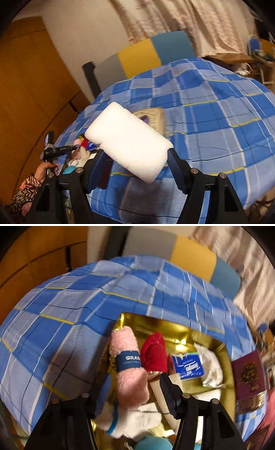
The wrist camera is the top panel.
Looking through the camera, the glittery gold box at (153, 117) is about 30 cm away.
Looking through the camera, the blue checked cloth at (215, 137) is about 26 cm away.
Looking through the camera, the white foam block at (128, 139) is about 11 cm away.
For the white foam block at (128, 139), the width is 5 cm.
The white foam block at (128, 139) and the glittery gold box at (153, 117) are 20 cm apart.
